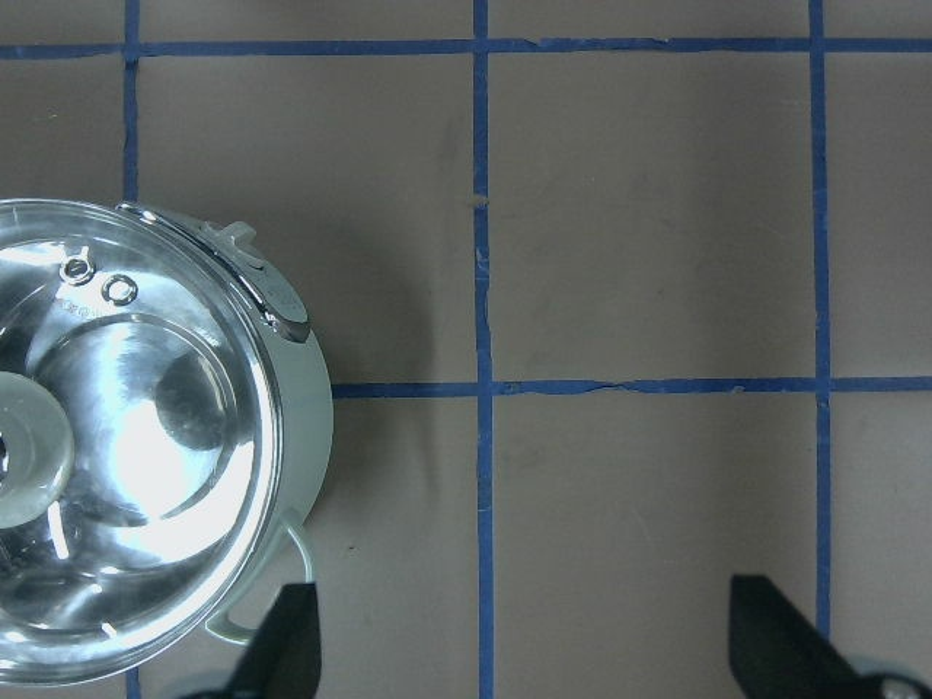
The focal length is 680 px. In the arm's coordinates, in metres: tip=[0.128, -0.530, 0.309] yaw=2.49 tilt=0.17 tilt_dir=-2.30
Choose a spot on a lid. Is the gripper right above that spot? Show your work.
Lid: at (140, 414)
Spot straight below the gripper: (483, 460)
Offset right in the picture ~ -0.205 m
Offset up in the picture ~ 0.038 m
Picture right, in the arm's axes = (cos(yaw), sin(yaw)) = (cos(2.49), sin(2.49)) = (-0.795, 0.606)
Picture up, in the arm's axes = (-sin(yaw), cos(yaw)) = (-0.606, -0.795)
Move = offset right * picture right + offset up * picture up = -0.205 * (-0.795, 0.606) + 0.038 * (-0.606, -0.795) = (0.140, -0.154) m
Goal = tip + move = (0.128, -0.530) + (0.140, -0.154) = (0.268, -0.684) m
Length of the move = sqrt(0.140**2 + (-0.154)**2) = 0.208 m
Lined up (within 0.02 m)? 0.208 >= 0.02, so no
